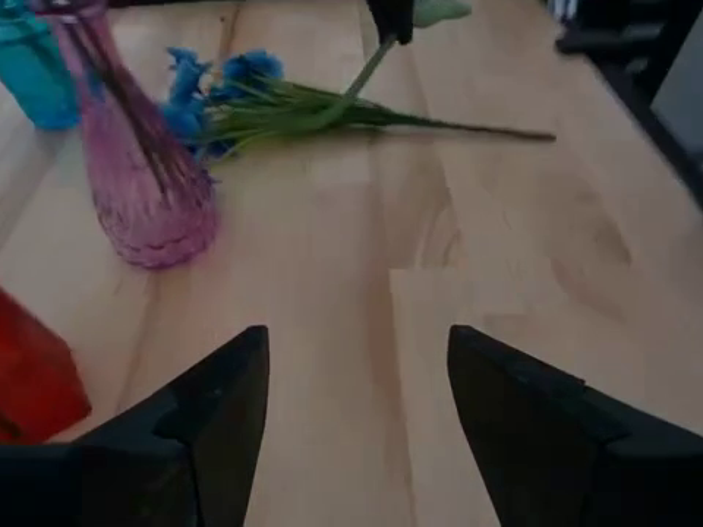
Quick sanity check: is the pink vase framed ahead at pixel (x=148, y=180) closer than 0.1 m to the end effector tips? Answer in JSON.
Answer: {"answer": false}
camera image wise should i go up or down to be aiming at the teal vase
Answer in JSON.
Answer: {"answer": "up"}
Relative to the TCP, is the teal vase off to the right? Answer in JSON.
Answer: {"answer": false}
